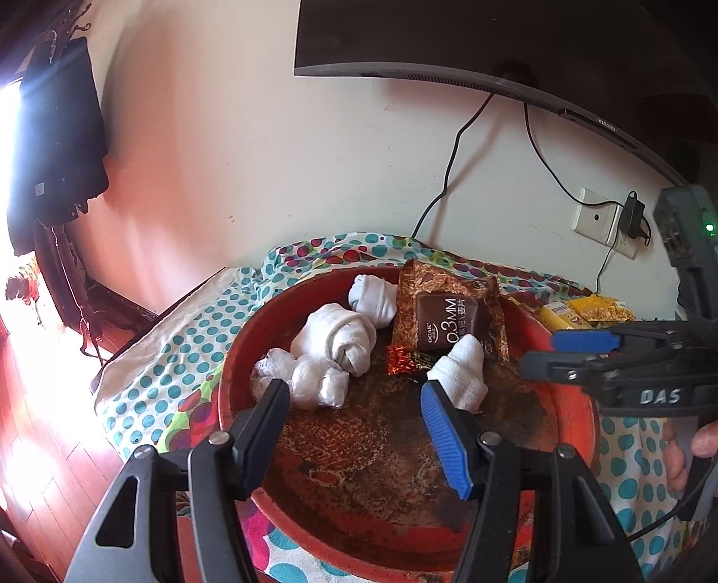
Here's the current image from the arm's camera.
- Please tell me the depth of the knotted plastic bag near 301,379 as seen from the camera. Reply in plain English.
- It's roughly 0.190 metres from the lens.
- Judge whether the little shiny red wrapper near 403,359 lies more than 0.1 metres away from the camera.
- yes
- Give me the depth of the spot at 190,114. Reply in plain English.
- Around 0.483 metres.
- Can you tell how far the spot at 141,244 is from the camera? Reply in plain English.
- Roughly 0.828 metres.
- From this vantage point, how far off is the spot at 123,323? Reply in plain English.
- Depth: 1.025 metres.
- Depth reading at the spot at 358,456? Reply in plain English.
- Approximately 0.177 metres.
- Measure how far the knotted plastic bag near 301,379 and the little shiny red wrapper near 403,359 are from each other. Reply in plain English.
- Roughly 0.092 metres.
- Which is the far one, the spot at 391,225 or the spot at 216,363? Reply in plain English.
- The spot at 391,225, it's more distant.
